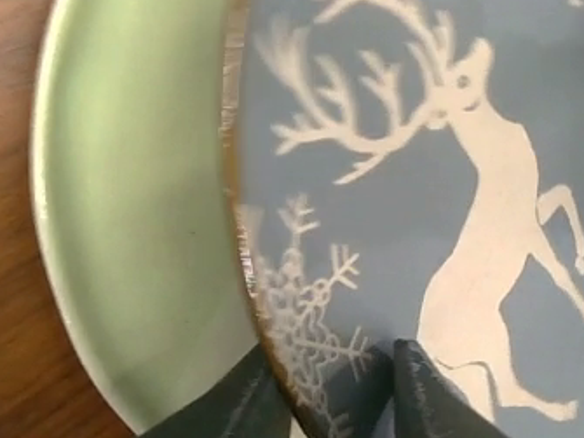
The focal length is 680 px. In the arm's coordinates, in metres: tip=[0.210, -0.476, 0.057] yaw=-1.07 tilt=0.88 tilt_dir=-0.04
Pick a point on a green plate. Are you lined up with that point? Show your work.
Green plate: at (135, 234)
Spot straight below the gripper: (343, 357)
Offset right in the image: about -0.034 m
Offset up in the image: about 0.025 m
Image right, in the arm's axes = (cos(yaw), sin(yaw)) = (cos(-1.07), sin(-1.07)) = (0.480, -0.877)
Image up, in the arm's axes = (-sin(yaw), cos(yaw)) = (0.877, 0.480)
Move = offset right * image right + offset up * image up = -0.034 * (0.480, -0.877) + 0.025 * (0.877, 0.480) = (0.006, 0.042) m
Target = tip + move = (0.210, -0.476) + (0.006, 0.042) = (0.216, -0.434) m
Distance to move = sqrt(0.006^2 + 0.042^2) = 0.042 m
Lined up (within 0.02 m)? 0.042 >= 0.02, so no
